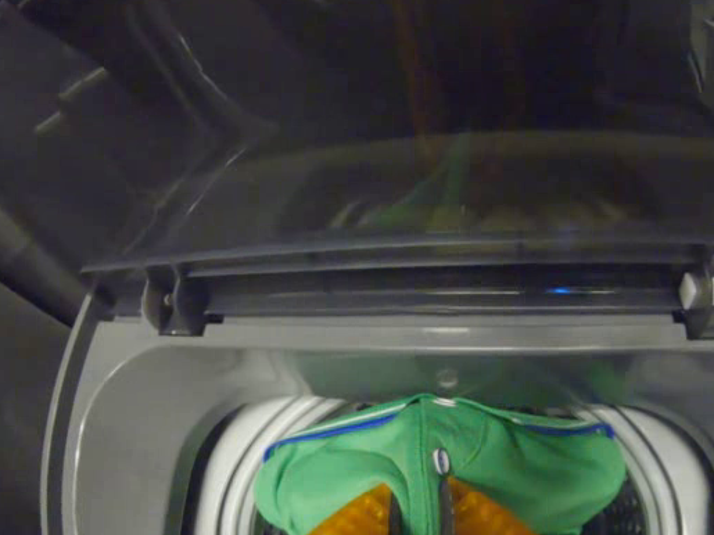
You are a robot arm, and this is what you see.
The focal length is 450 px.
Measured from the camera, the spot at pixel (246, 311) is 20.3 cm away.
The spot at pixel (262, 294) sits 20.0 cm from the camera.
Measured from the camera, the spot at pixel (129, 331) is 22.2 cm away.
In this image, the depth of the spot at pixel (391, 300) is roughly 17.2 cm.
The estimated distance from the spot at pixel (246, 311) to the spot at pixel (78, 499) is 14.7 cm.
